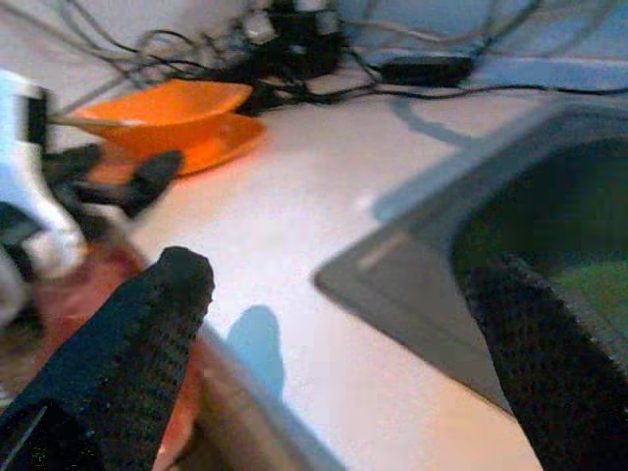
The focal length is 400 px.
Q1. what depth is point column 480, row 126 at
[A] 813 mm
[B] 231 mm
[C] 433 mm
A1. C

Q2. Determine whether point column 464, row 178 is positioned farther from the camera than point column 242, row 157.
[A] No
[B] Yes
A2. A

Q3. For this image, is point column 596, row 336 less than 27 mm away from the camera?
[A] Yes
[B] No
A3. B

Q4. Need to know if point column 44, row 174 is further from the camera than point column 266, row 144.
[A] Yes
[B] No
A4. B

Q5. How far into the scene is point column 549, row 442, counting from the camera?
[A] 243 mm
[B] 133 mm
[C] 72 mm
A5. C

